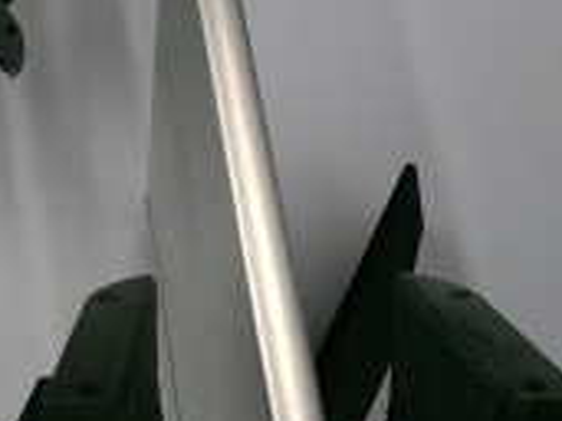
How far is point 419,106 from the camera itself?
10.23 inches

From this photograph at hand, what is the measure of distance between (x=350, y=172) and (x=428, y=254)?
1.53 inches

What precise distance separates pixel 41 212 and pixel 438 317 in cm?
19.3

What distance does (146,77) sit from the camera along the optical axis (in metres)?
0.265

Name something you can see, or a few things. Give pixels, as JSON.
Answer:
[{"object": "black stand", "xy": [373, 317]}]

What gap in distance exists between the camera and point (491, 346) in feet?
0.266

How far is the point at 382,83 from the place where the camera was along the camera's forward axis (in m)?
0.263

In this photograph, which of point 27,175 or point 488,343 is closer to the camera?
point 488,343

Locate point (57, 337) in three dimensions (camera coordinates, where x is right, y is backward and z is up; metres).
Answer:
(-0.076, -0.236, -0.043)

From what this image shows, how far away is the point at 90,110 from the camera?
26.2 centimetres

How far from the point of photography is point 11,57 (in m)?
0.212

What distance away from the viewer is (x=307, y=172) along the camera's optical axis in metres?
0.253

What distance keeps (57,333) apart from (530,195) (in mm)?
166

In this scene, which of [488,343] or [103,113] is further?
[103,113]

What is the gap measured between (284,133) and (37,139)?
0.090 meters

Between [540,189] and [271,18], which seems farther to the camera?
[271,18]

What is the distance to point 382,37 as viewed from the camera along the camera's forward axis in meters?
0.269

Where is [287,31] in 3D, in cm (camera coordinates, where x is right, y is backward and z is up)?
(0.2, -27.1, 6.5)
